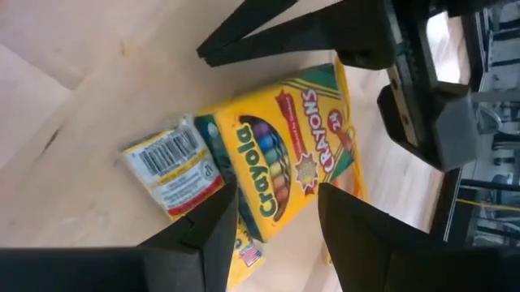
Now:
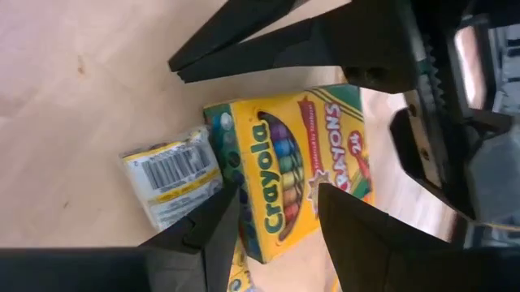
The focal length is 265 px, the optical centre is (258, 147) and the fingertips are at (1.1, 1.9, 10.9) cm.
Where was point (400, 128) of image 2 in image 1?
[387, 100]
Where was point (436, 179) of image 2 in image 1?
[414, 139]
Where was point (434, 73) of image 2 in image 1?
[410, 53]
